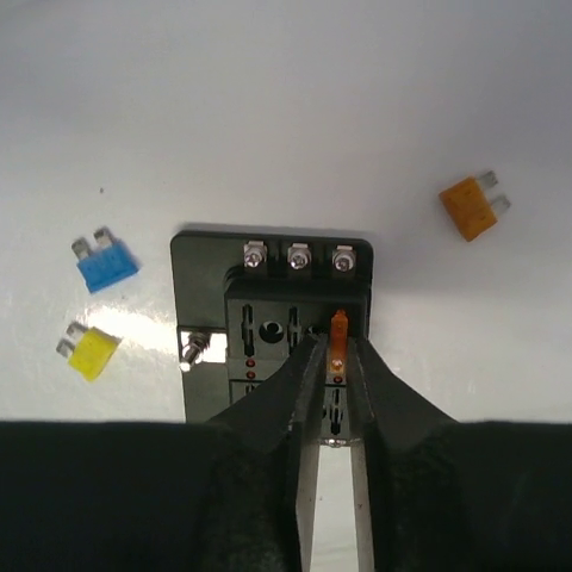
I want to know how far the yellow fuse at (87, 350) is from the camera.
0.179 metres
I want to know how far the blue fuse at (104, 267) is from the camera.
0.167 metres
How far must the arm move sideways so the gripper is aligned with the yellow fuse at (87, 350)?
left 0.093 metres
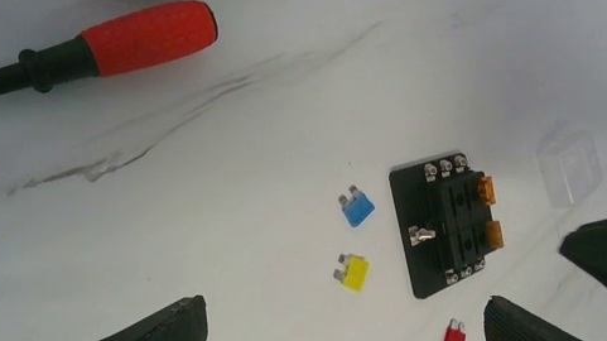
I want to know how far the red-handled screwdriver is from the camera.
0.204 metres
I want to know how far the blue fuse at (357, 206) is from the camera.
0.293 metres
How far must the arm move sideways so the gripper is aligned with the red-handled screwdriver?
left 0.076 metres
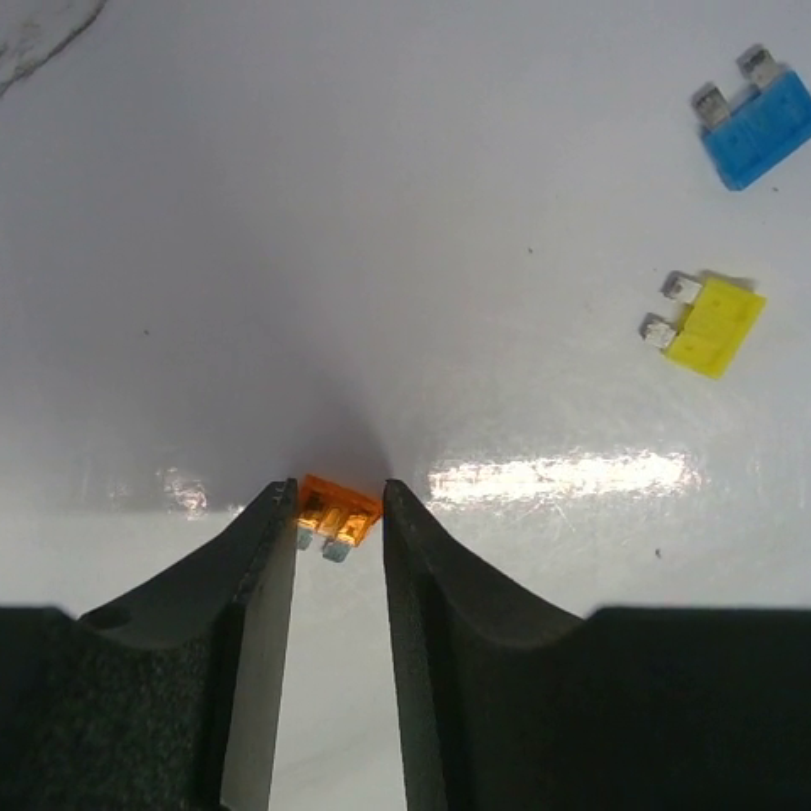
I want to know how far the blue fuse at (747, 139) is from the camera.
0.122 metres
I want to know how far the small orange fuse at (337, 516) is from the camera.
0.150 metres
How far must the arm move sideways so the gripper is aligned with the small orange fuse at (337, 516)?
right 0.006 metres
